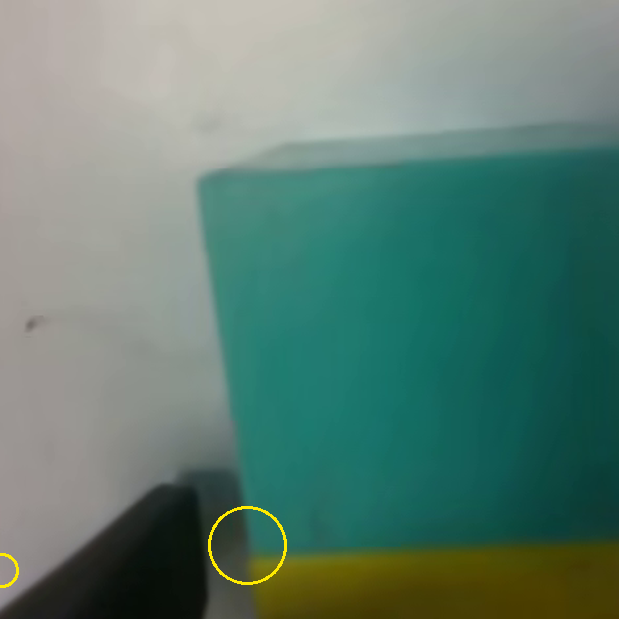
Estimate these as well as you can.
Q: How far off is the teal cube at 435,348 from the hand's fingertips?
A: Approximately 4.2 centimetres.
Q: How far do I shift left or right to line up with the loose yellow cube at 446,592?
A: 0.2 centimetres right.
